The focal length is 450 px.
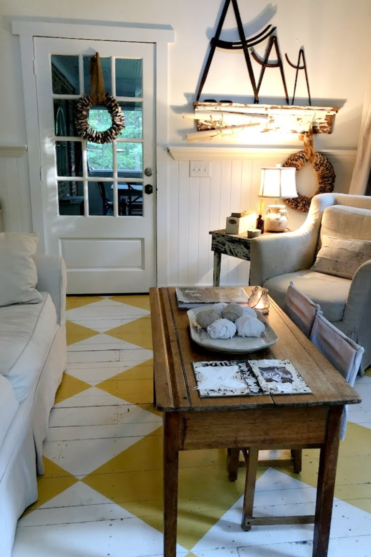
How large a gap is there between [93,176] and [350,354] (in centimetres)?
270

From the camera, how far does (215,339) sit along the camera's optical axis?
4.72 feet

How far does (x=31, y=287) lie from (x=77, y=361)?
659 mm

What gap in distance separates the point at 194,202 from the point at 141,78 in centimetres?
100

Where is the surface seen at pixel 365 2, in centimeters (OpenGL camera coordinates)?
(136, 207, -339)

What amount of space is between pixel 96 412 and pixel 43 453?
0.33m

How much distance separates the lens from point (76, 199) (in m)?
3.52

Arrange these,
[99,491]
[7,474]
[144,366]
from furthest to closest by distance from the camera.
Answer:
[144,366], [99,491], [7,474]

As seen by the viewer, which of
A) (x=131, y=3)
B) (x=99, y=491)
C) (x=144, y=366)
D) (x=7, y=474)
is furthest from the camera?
(x=131, y=3)

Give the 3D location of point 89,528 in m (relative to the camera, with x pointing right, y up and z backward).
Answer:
(-0.31, -0.80, -1.45)

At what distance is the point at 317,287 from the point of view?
2484mm

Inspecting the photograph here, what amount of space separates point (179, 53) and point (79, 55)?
2.38 feet

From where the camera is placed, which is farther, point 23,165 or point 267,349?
point 23,165

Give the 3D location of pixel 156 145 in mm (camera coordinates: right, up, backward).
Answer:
(-220, 1024, -3475)

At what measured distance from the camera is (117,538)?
1.41 meters

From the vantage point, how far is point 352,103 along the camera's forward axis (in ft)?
11.8

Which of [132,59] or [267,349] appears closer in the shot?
[267,349]

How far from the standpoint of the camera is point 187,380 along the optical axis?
1.25 meters

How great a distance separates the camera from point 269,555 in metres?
1.37

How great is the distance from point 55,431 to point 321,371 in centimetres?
119

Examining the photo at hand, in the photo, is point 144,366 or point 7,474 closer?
point 7,474

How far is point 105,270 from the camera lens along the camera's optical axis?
3.69m

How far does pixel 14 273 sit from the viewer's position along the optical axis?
6.58 feet
